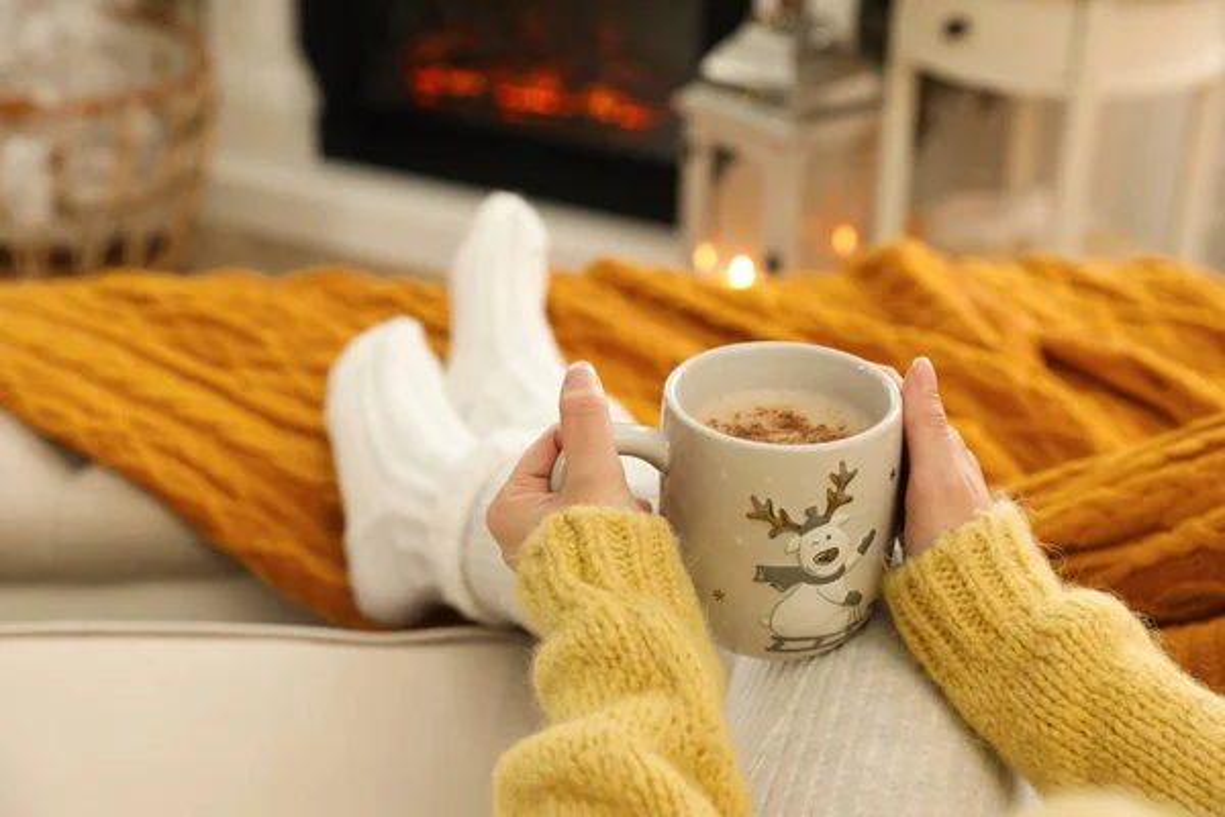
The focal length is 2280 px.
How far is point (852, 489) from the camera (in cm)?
121.3
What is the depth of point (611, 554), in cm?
124.9
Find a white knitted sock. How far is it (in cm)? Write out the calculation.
Pixel: (417, 483)
Edge pixels: (376, 327), (470, 617)
Apparent span = sqrt((470 - 376)^2 + (617 - 327)^2) = 305 px
Actual span: about 21.0 cm
Depth = focal length * actual span / apparent span = 2280 * 21.0 / 305 = 157.0 cm
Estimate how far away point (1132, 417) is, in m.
1.697
